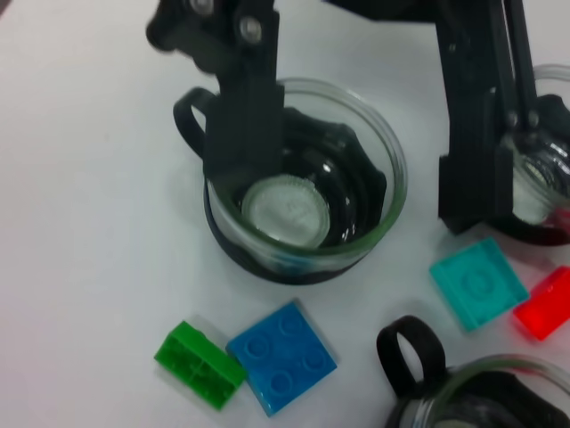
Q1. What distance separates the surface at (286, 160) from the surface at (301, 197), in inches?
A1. approx. 0.7 inches

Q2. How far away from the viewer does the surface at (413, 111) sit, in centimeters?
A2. approx. 27.8 centimeters

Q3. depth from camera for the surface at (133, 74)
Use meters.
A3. approx. 0.252 meters

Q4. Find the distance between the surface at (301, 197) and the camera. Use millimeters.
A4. approx. 241 millimeters

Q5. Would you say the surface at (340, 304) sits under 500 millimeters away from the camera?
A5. yes

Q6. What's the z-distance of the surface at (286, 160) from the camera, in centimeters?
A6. approx. 23.4 centimeters

